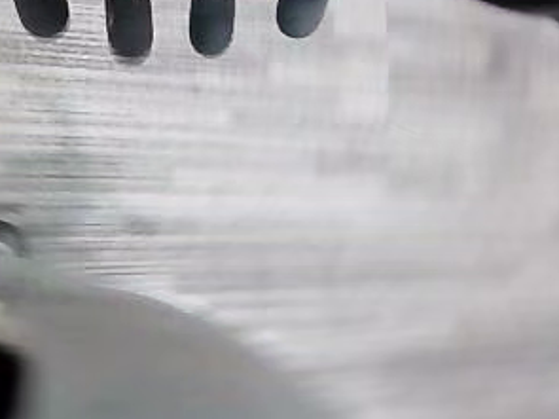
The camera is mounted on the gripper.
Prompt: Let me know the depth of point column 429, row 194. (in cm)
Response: 85.6

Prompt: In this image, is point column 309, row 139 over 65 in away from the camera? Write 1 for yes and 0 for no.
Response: 0

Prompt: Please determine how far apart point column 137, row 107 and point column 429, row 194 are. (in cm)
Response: 44.1

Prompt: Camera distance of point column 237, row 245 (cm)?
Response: 71.0

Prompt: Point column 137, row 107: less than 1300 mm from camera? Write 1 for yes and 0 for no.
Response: 1

